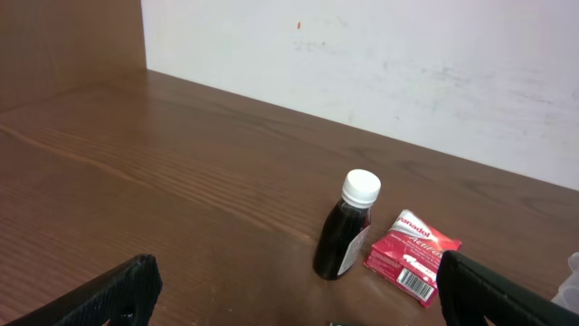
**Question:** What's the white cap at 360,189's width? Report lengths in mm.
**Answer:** 29 mm

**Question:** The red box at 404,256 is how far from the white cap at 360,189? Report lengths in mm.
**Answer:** 100 mm

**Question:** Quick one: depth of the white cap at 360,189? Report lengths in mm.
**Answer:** 239 mm

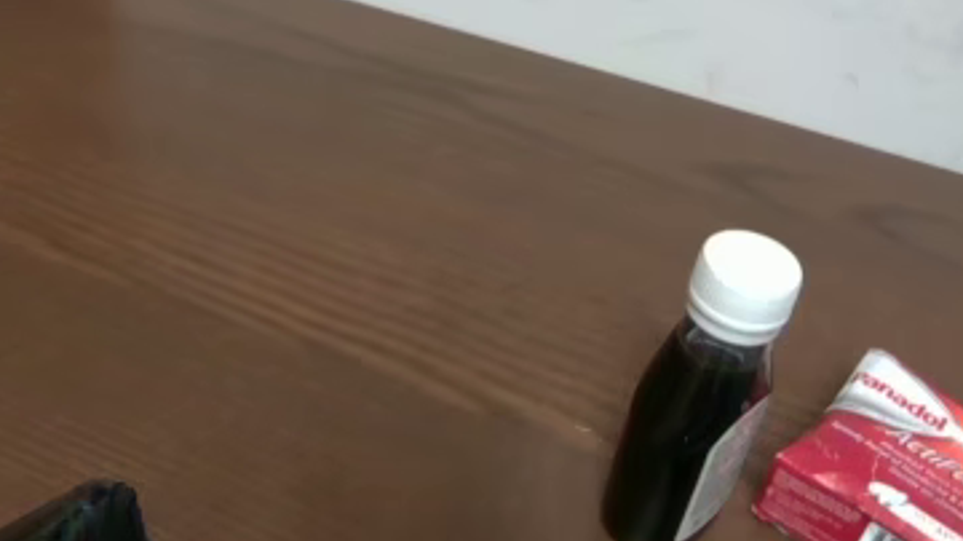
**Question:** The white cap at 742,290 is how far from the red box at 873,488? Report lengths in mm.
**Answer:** 100 mm

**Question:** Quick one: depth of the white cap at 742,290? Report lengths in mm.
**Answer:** 239 mm

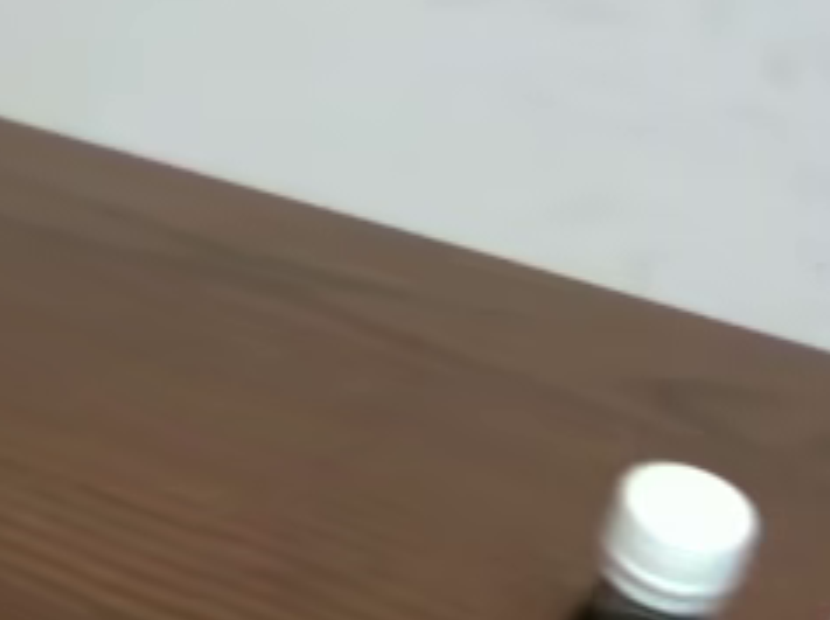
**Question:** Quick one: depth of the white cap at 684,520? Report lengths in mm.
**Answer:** 243 mm

